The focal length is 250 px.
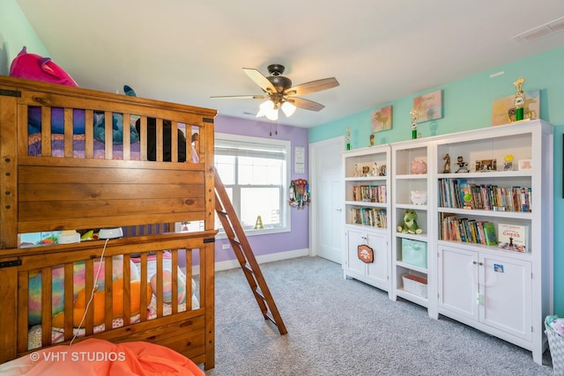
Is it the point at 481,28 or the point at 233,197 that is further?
the point at 233,197

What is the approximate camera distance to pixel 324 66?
2.34 metres

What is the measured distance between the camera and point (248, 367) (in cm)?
181

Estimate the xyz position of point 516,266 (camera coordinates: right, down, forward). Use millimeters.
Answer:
(1917, 640, 2010)

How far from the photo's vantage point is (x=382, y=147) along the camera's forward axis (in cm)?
308

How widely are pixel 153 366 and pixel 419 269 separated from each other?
103 inches

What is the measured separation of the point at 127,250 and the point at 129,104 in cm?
85

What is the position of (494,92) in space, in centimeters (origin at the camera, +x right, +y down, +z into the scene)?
(206, -93, 238)

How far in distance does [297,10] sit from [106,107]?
1.31 metres

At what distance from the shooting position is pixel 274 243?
4441mm

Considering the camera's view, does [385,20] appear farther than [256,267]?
No

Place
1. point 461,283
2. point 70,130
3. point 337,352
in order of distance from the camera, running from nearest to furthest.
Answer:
point 70,130
point 337,352
point 461,283

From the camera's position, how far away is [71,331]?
132 centimetres

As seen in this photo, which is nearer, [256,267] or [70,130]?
[70,130]

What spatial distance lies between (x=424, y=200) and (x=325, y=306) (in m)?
1.62

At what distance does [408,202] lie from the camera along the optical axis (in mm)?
3096

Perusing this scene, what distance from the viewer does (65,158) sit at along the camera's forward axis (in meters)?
1.29

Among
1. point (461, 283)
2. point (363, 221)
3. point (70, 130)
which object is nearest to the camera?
point (70, 130)

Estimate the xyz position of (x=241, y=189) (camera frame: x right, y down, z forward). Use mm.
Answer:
(-685, 30, 4207)

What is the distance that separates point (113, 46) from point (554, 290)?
13.7 feet

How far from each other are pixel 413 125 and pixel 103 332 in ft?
10.9

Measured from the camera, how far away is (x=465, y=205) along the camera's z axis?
94.5 inches

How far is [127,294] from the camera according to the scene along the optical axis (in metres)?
1.46
